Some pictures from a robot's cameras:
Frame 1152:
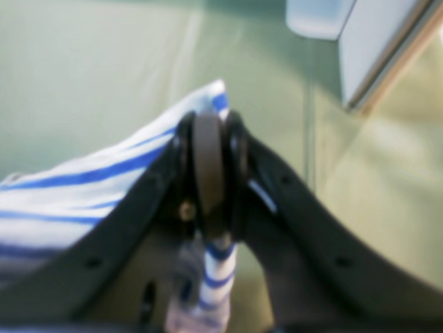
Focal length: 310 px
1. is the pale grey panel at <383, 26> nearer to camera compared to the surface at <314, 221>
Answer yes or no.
no
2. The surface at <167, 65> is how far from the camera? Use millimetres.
318
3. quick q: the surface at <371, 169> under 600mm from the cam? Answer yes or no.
yes
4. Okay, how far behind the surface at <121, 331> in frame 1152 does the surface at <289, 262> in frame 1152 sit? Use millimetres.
32
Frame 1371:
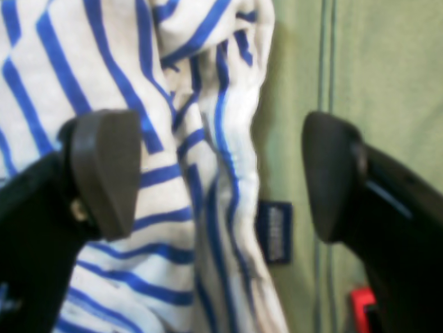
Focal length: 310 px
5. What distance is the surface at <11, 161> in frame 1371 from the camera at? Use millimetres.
119
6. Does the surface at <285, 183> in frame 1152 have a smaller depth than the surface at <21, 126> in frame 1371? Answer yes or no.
yes
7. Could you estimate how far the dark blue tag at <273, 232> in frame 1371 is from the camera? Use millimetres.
155
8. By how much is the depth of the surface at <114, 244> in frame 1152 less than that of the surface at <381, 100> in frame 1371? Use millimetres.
99
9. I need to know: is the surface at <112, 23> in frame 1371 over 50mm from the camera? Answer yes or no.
yes
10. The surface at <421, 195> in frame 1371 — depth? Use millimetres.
64
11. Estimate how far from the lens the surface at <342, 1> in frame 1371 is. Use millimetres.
161
